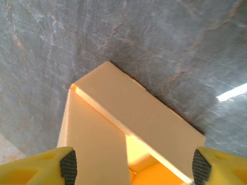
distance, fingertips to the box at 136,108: 2.1 inches.
